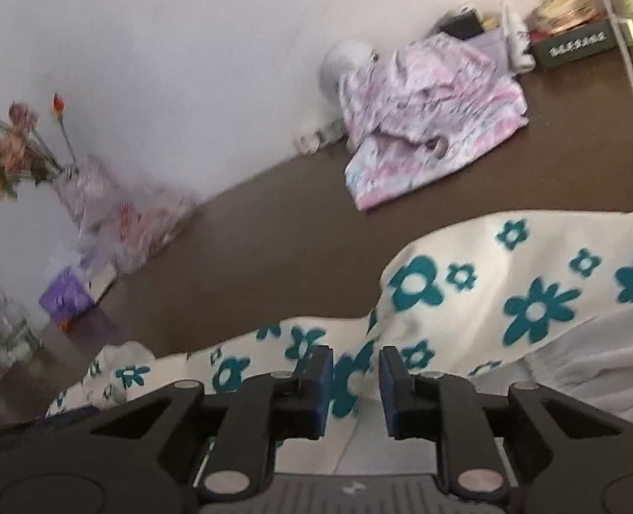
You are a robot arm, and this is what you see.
<question>From where this photo was taken, how far away is the spot at pixel column 360, row 254?</question>
<answer>approx. 30.4 cm</answer>
<question>How far into the scene is the spot at pixel column 111, row 310, counting from the camera?</question>
<answer>approx. 59.2 cm</answer>
<question>How far is the spot at pixel column 71, row 72 away from the spot at pixel column 360, row 254?</question>
<answer>approx. 82.3 cm</answer>
